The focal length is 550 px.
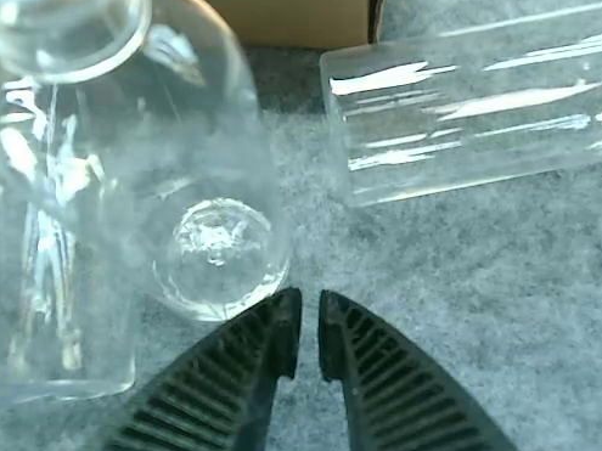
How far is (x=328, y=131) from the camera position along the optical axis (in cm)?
17.0

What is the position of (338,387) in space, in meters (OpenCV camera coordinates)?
(0.010, 0.043, 0.148)

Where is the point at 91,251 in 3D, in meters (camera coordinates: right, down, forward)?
(-0.062, 0.007, 0.169)

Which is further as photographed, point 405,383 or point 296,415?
point 296,415

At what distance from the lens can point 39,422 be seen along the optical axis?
15.6 centimetres

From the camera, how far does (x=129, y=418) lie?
0.090 m

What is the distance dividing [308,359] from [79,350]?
0.064m

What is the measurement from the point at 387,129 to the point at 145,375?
0.100 metres

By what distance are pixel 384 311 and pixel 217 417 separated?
7.3cm

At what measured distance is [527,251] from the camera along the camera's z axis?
0.500 feet

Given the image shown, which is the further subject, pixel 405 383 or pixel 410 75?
pixel 410 75

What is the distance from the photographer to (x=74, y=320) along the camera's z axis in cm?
16.3

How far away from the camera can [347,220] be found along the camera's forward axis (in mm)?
161

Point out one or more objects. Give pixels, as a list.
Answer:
- tilted bottle [96,129]

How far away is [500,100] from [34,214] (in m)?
0.148

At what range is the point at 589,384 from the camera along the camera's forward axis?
0.141m

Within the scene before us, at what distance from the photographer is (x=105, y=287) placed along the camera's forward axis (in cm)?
16.5
